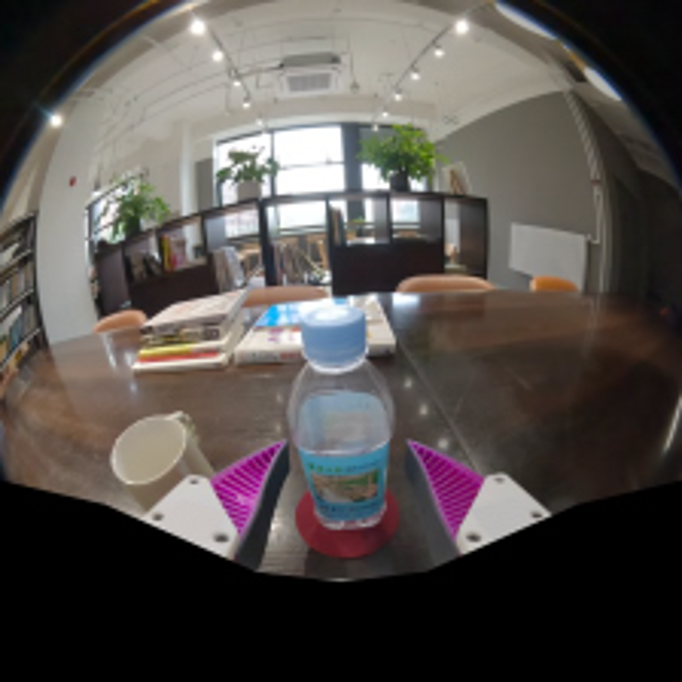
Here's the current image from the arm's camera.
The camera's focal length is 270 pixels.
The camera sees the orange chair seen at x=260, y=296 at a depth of 85.3 cm.
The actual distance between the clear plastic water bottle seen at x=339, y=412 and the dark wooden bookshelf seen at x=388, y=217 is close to 163.6 cm.
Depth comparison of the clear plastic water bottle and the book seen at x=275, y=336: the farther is the book.
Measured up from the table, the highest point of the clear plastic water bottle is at 17.8 cm.
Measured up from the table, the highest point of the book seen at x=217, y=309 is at 8.2 cm.
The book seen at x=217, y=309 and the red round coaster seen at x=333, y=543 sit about 48.9 cm from each other.
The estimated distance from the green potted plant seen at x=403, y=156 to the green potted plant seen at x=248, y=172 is 103.5 cm.
